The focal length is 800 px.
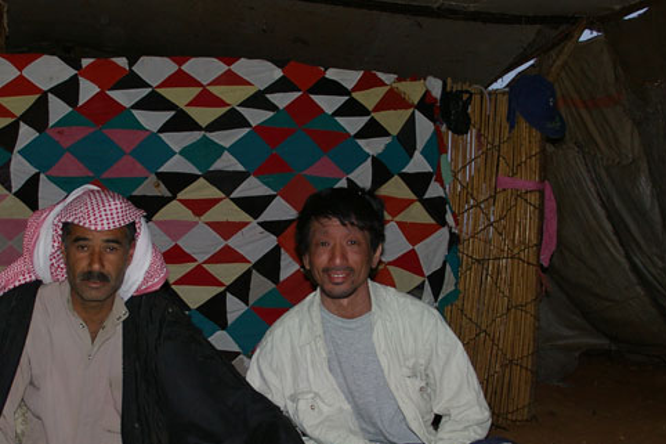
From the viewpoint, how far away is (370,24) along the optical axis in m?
5.66

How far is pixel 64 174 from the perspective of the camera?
15.1 feet

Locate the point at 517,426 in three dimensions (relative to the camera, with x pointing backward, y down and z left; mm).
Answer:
(-5002, 1277, -1145)

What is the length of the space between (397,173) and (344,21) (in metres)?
1.37

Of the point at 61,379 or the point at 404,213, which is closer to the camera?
the point at 61,379

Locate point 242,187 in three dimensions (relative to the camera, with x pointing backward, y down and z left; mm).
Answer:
(-4748, -205, 542)

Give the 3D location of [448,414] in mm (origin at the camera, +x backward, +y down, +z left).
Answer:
(-2765, 667, -398)

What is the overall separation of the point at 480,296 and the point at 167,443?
290 centimetres

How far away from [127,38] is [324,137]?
2.41 meters

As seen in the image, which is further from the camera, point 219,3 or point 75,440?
point 219,3

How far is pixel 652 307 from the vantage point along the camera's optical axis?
6083 mm

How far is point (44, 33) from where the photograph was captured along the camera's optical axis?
6427 millimetres

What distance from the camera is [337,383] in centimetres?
287

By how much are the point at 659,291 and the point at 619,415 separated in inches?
39.5

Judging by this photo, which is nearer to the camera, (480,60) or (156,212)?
(156,212)

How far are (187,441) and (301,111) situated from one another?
275 centimetres

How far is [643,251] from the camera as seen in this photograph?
5775mm

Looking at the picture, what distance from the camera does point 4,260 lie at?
4558 mm

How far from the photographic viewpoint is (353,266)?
9.27 ft

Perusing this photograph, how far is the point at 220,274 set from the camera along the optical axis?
4.68 meters

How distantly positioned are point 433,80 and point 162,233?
6.16 feet

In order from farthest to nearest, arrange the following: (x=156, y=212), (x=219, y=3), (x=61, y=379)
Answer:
(x=219, y=3) > (x=156, y=212) > (x=61, y=379)

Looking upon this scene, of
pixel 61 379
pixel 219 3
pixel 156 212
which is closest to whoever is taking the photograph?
pixel 61 379
